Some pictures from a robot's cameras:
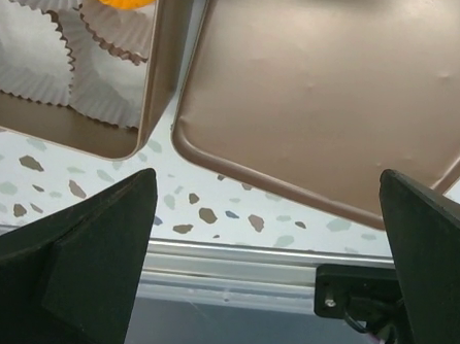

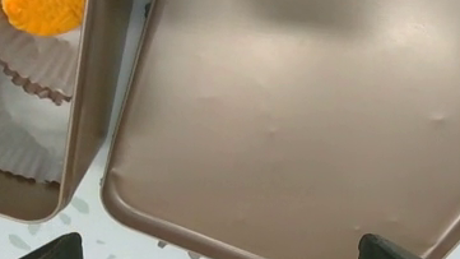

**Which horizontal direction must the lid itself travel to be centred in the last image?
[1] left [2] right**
1

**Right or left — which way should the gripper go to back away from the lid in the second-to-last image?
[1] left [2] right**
1

